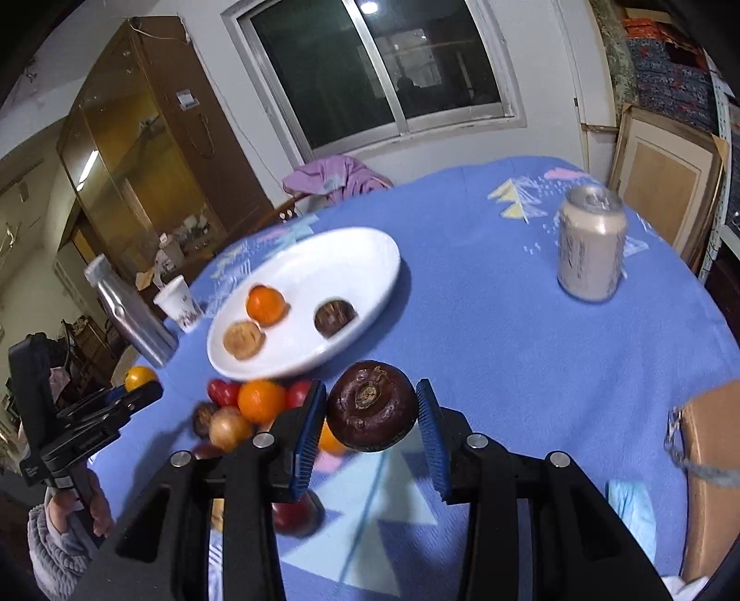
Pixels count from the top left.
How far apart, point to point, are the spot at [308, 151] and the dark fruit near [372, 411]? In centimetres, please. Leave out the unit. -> 159.2
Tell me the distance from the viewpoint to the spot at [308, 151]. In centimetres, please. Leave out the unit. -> 135.2
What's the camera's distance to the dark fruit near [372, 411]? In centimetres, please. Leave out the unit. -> 11.3
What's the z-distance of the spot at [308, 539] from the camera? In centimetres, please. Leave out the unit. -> 14.8
